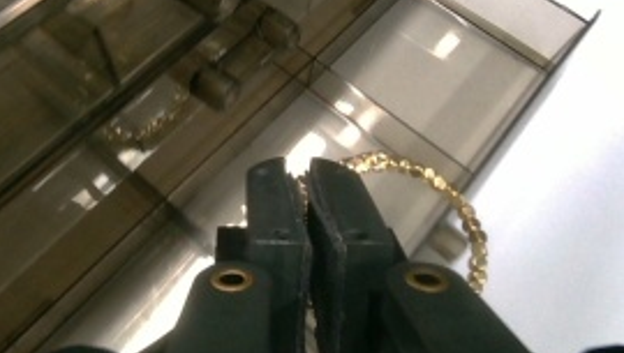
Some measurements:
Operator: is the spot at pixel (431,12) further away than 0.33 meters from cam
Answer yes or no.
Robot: no
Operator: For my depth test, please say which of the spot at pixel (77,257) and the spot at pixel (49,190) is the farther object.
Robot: I think the spot at pixel (77,257).
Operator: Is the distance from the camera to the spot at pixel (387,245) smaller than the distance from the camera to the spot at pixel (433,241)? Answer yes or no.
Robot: yes
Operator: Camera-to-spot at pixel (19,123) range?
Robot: Approximately 0.085 meters.
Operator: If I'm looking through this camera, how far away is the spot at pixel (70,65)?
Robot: Maybe 0.087 meters.
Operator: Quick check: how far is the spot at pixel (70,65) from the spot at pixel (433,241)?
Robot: Straight line: 0.105 meters.
